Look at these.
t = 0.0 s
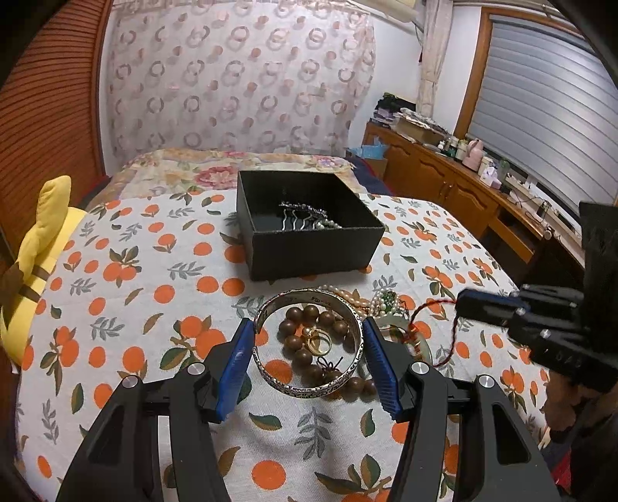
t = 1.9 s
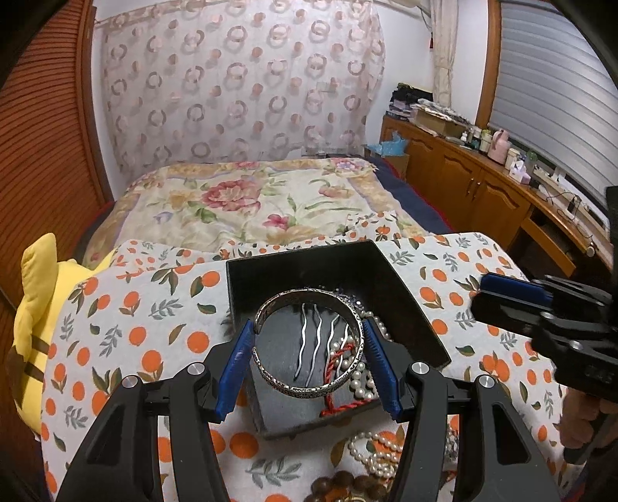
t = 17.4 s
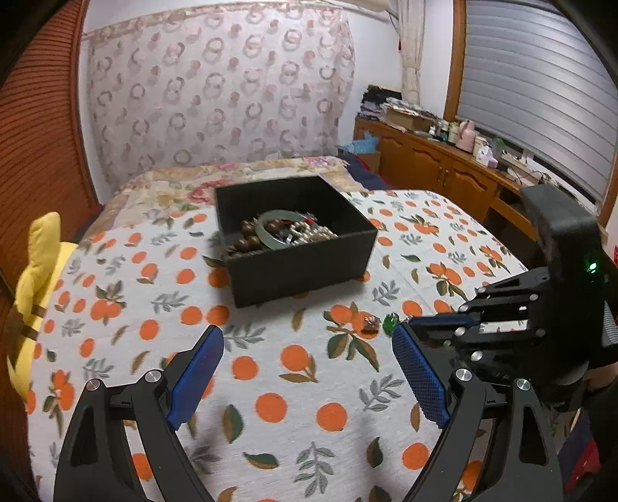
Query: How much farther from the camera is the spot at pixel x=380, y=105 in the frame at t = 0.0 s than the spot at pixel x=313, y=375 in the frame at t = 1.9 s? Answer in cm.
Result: 167.9
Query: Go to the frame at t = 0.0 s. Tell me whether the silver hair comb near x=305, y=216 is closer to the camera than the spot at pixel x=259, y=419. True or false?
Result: false
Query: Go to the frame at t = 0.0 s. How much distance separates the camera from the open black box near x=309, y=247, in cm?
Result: 20.6
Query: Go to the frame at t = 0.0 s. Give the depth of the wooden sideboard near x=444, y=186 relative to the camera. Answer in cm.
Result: 134.5
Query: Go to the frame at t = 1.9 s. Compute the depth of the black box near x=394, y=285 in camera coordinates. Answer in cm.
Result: 18.4
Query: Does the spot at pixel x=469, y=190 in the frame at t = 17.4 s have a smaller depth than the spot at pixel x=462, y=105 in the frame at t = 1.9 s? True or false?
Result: true
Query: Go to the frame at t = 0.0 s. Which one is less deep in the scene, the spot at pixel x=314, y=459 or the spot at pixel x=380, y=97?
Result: spot at pixel x=314, y=459
